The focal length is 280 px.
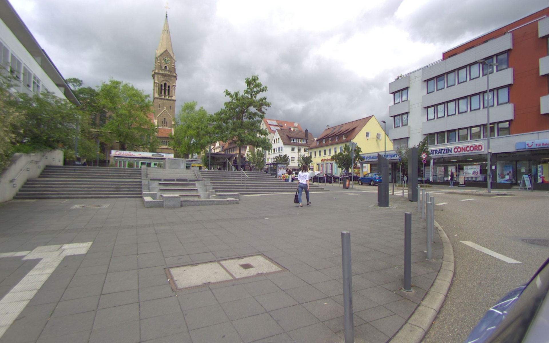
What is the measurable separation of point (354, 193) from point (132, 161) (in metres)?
52.6

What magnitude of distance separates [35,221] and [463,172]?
3674cm

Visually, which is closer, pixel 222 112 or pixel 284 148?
pixel 222 112

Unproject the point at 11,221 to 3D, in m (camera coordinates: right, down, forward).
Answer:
(-7.10, 1.40, 7.77)

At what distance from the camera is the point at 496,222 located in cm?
847

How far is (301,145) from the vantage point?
78.2 m

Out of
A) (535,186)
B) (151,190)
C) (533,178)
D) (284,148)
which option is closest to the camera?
(151,190)

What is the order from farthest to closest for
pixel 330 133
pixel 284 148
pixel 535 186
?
pixel 284 148, pixel 330 133, pixel 535 186

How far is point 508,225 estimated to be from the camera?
8008 millimetres

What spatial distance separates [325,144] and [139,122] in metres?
44.6

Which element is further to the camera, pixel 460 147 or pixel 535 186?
pixel 460 147

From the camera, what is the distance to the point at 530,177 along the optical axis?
82.8ft

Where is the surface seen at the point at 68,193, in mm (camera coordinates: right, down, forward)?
(-9719, 1191, 13643)

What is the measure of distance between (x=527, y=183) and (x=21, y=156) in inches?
1455

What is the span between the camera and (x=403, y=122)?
42712 millimetres

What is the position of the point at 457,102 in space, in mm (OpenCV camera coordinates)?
(23099, -7780, 35094)

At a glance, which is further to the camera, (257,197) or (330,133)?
(330,133)

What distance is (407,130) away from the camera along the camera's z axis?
136ft

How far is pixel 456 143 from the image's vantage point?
31810mm

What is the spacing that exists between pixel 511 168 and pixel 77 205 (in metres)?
35.1

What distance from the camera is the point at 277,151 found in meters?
79.0

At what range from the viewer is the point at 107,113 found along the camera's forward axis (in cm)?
7165

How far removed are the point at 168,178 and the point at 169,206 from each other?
26.9ft
